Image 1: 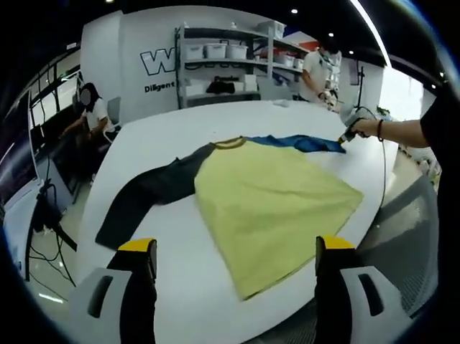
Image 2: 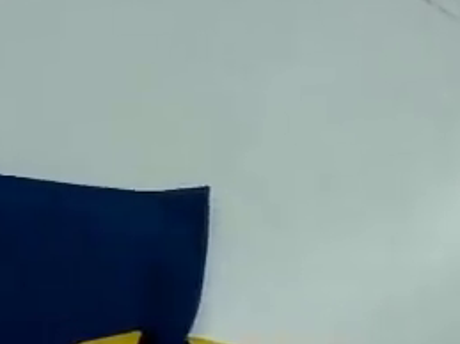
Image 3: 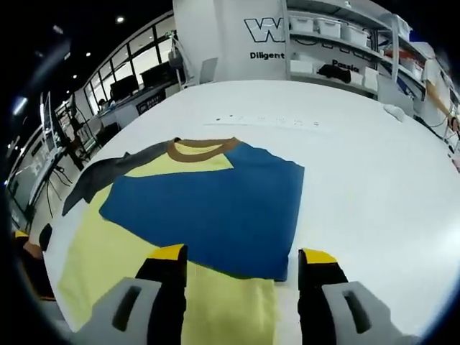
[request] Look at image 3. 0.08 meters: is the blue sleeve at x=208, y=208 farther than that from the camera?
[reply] yes
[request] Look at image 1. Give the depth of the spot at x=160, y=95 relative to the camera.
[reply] The camera is separated from the spot at x=160, y=95 by 2.10 meters.
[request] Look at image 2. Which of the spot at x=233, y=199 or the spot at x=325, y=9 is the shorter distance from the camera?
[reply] For the spot at x=233, y=199 versus the spot at x=325, y=9, closer to the camera is the spot at x=233, y=199.
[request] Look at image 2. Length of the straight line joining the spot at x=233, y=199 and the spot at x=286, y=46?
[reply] Measured point to point, the spot at x=233, y=199 and the spot at x=286, y=46 are 0.16 meters apart.
